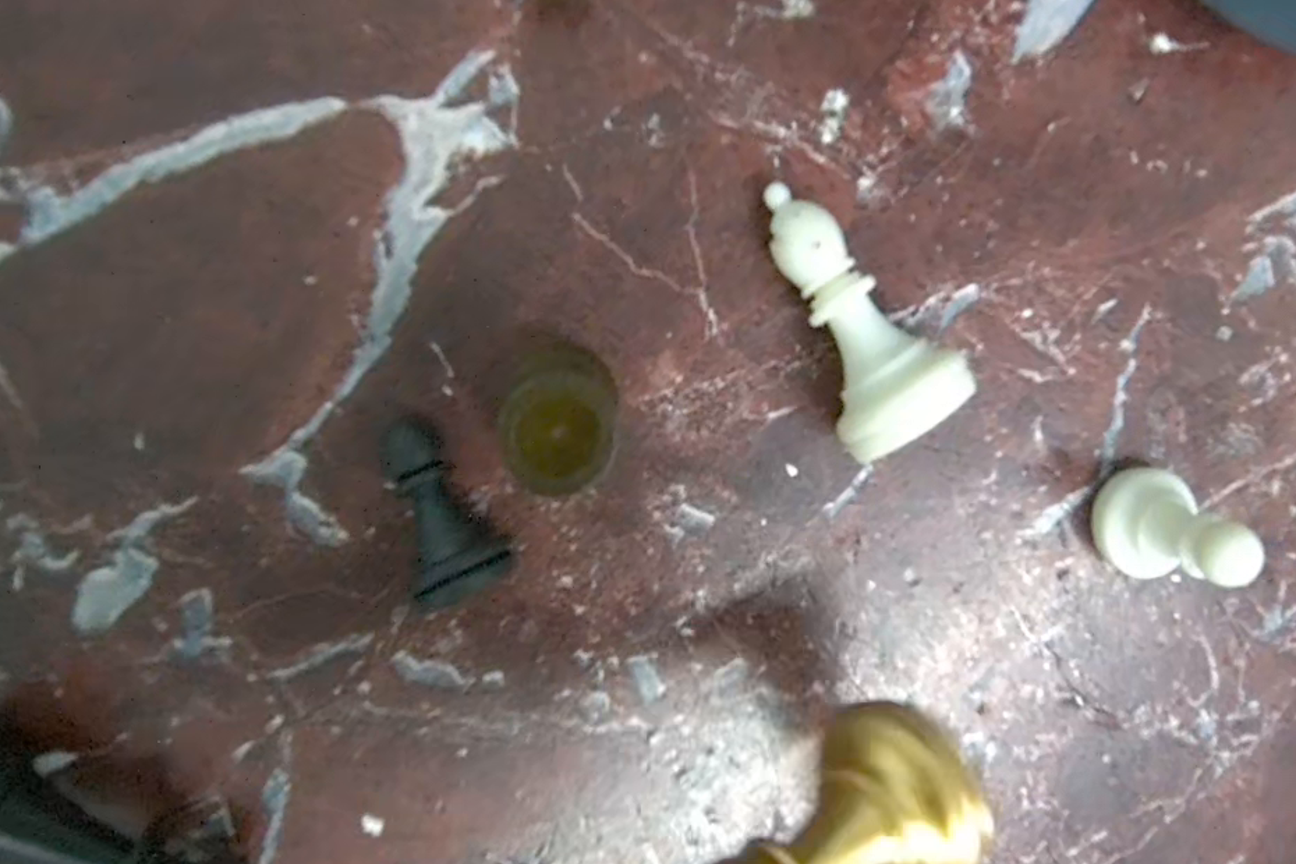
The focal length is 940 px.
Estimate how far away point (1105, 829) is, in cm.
15.3
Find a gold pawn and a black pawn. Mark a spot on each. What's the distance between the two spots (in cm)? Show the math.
Gold pawn: pixel (900, 828), depth ≈ 11.1 cm
Black pawn: pixel (463, 555), depth ≈ 12.0 cm
Gap across the image ≈ 6.1 cm
Depth gap = 12.0 - 11.1 = 0.9 cm
Distance = √(gap across the image² + depth gap²) = √(6.1² + 0.9²) = 6.2 cm
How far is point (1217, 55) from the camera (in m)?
0.142
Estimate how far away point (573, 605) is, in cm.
13.7
